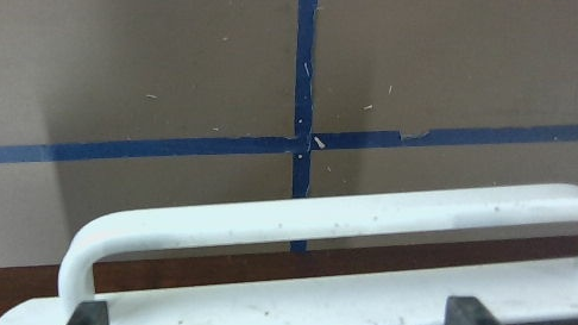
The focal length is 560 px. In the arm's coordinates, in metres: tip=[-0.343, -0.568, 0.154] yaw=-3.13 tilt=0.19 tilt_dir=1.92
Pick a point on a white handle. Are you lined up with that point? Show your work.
White handle: at (325, 218)
Spot straight below the gripper: (262, 236)
Gap right in the picture ~ 0.020 m
Gap up in the picture ~ 0.012 m
Picture right, in the arm's axes = (cos(yaw), sin(yaw)) = (cos(-3.13), sin(-3.13)) = (-1.000, -0.012)
Picture up, in the arm's axes = (-sin(yaw), cos(yaw)) = (0.012, -1.000)
Move = gap right * picture right + gap up * picture up = 0.020 * (-1.000, -0.012) + 0.012 * (0.012, -1.000) = (-0.020, -0.012) m
Target = tip + move = (-0.343, -0.568) + (-0.020, -0.012) = (-0.363, -0.580) m
Length of the move = sqrt((-0.020)**2 + (-0.012)**2) = 0.023 m
Lined up (within 0.02 m)? 0.023 >= 0.02, so no
